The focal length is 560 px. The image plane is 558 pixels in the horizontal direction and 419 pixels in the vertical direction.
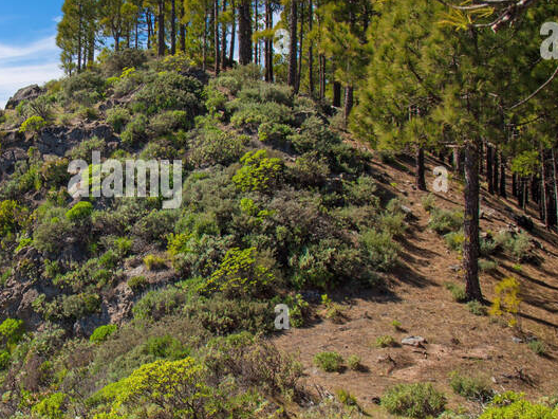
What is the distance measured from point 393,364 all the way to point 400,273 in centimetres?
488

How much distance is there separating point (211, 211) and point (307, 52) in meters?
29.9

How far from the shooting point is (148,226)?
1703 centimetres

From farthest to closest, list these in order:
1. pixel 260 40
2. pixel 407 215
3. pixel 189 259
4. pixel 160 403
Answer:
1. pixel 260 40
2. pixel 407 215
3. pixel 189 259
4. pixel 160 403

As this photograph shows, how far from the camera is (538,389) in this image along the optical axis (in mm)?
12221

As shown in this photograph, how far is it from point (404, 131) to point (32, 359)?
11.4m

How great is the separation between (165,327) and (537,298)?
10084 millimetres

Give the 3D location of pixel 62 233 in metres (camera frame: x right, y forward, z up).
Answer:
(-7.22, 17.60, -0.78)

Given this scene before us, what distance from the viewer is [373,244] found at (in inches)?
678

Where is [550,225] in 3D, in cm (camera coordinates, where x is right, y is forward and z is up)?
(1267, 3275, -90)

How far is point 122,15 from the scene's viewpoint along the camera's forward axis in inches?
1800

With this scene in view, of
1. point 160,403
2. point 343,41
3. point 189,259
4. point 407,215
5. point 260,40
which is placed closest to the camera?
point 160,403

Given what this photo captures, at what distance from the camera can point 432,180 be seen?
2568 cm

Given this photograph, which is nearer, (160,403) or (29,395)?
(160,403)

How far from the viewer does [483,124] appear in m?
14.9

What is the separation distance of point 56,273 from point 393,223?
34.5 ft

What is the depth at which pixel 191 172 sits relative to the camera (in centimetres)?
1929

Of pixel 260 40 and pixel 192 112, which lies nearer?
pixel 192 112

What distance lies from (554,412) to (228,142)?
14.4 meters

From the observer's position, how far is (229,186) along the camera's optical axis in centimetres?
1781

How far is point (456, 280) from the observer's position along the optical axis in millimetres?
17141

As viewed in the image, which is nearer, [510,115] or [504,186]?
[510,115]

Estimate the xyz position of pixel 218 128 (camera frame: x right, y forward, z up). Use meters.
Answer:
(-2.50, 21.74, 3.08)
